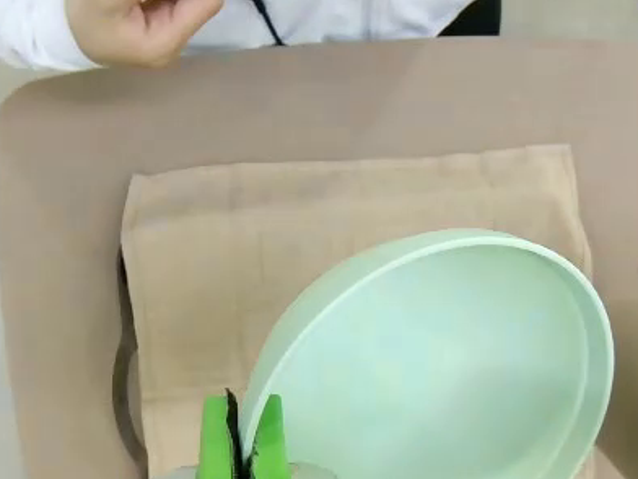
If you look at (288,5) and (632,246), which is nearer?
(288,5)

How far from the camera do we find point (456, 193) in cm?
51.8

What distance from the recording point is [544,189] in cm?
52.9

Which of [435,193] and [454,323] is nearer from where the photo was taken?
[454,323]

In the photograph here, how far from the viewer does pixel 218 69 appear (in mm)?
512

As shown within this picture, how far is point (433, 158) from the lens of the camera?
521mm

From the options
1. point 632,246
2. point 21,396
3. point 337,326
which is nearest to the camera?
point 337,326

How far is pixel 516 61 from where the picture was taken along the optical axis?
1.765 ft

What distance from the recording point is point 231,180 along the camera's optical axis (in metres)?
0.504

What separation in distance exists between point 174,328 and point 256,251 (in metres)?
0.094

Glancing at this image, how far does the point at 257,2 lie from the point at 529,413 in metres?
0.400

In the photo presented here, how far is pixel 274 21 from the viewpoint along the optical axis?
49.5 cm

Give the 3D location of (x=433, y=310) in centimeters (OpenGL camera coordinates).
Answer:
(3.3, -2.0, -16.8)

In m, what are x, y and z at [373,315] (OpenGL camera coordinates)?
(0.015, -0.021, -0.164)

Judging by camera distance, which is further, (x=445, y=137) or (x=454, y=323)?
(x=445, y=137)

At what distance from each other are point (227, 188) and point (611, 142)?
1.239 ft

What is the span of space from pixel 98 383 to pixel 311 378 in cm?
37.6

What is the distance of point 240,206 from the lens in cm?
50.2

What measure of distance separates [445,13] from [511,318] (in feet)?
1.499

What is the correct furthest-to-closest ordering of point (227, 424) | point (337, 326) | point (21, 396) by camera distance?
point (21, 396) → point (337, 326) → point (227, 424)

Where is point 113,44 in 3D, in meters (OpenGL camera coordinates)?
(-0.123, 0.119, -0.331)

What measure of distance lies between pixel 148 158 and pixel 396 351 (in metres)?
0.386

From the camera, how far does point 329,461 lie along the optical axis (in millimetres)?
174
